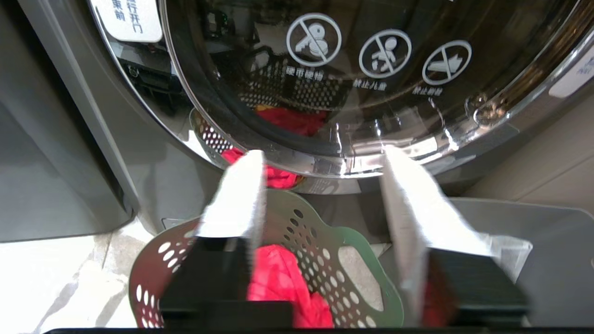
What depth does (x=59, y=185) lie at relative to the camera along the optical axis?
49.4 cm

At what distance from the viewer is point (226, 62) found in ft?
1.01

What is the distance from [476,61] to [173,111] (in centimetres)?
35.1

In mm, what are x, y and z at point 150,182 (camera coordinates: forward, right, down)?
(476, -236, 24)

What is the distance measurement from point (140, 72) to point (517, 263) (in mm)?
847

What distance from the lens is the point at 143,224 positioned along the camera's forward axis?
636 mm

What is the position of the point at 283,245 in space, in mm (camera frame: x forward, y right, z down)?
(579, -30, 151)

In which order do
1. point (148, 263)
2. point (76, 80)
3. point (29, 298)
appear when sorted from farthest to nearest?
point (29, 298)
point (148, 263)
point (76, 80)

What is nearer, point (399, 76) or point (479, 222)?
point (399, 76)

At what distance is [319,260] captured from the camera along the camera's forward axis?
0.50m

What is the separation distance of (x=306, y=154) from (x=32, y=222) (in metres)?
0.55

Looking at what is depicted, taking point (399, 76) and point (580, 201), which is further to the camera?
point (580, 201)

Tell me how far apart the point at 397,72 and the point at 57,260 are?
0.73m

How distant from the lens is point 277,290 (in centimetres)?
51.8

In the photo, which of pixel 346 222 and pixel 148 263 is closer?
pixel 148 263

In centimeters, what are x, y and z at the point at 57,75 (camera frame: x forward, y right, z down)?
(37.1, -30.1, -11.5)

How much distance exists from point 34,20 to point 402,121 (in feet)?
1.38

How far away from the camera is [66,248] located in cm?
62.9

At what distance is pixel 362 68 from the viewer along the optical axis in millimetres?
322

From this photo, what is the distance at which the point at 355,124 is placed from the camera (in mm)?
416

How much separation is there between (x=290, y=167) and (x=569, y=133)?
422 millimetres

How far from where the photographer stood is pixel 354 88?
1.134ft

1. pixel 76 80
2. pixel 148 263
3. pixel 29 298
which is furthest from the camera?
pixel 29 298
